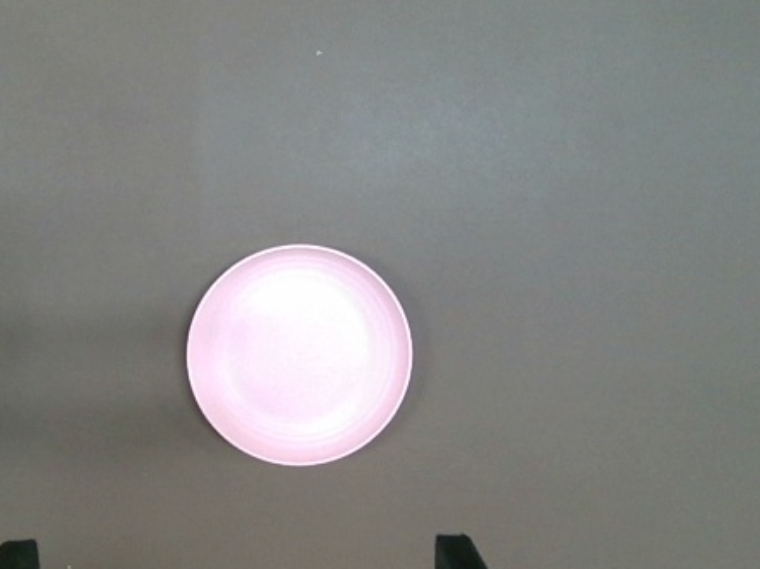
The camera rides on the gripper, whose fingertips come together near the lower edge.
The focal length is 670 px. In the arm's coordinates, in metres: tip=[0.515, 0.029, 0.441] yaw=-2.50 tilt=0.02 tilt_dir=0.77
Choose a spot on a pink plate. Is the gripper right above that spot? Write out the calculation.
Pink plate: pixel (300, 353)
Going straight down, the gripper lands at: (276, 315)
Error right in the image ≈ 0.021 m
Error up in the image ≈ -0.035 m
Image right, in the arm's axes = (cos(yaw), sin(yaw)) = (cos(-2.50), sin(-2.50)) = (-0.801, -0.598)
Image up, in the arm's axes = (-sin(yaw), cos(yaw)) = (0.598, -0.801)
Move = error right × image right + error up × image up = 0.021 × (-0.801, -0.598) + (-0.035) × (0.598, -0.801) = (-0.038, 0.015) m
Goal = tip + move = (0.515, 0.029) + (-0.038, 0.015) = (0.477, 0.044) m
Length of the move = √((-0.038)² + 0.015²) = 0.041 m
Lined up (within 0.02 m)? 0.041 ≥ 0.02, so no
